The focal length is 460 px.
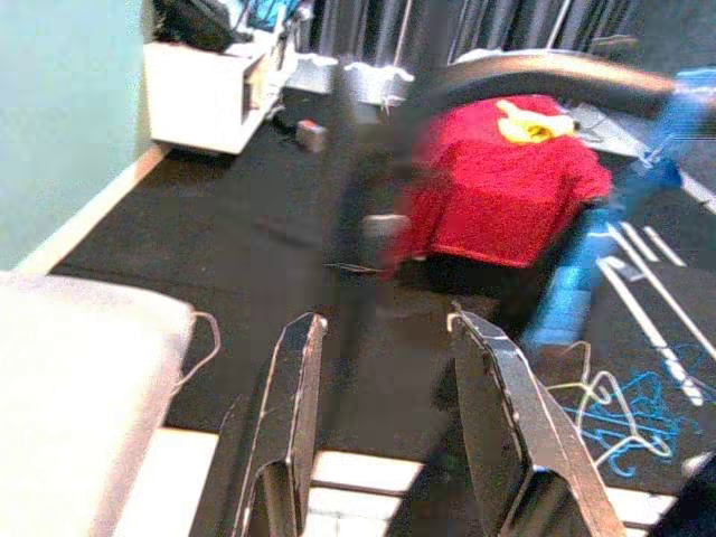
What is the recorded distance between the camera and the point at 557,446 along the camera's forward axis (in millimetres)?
70

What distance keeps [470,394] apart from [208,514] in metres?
0.06

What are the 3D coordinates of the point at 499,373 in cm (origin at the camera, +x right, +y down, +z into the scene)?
(2.6, 2.0, 8.4)

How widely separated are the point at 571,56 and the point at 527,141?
1.35m

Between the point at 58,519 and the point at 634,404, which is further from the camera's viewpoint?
the point at 634,404

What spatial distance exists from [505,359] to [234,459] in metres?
0.05

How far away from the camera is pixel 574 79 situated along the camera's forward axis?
16.3 cm

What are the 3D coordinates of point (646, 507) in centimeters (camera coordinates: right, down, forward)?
(65.8, 54.9, 102.4)

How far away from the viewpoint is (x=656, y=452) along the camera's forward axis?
3.784 feet

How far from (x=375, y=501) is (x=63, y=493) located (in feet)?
1.96

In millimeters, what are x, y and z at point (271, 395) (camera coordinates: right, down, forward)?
(-15, 22, 78)

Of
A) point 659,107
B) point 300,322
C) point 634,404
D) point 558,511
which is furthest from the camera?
point 634,404

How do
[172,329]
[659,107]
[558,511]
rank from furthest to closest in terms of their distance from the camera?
1. [172,329]
2. [659,107]
3. [558,511]

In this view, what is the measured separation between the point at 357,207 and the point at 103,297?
2.470 feet

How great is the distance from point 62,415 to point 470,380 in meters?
0.68

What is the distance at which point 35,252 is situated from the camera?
1.23 meters

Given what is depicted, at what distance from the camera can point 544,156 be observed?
135.4 cm

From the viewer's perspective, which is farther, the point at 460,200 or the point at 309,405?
the point at 460,200

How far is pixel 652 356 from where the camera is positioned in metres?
1.44

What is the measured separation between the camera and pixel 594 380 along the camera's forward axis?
1.31m

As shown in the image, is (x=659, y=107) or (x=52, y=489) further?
(x=52, y=489)

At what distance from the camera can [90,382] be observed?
0.65 metres

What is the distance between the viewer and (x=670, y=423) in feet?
4.05
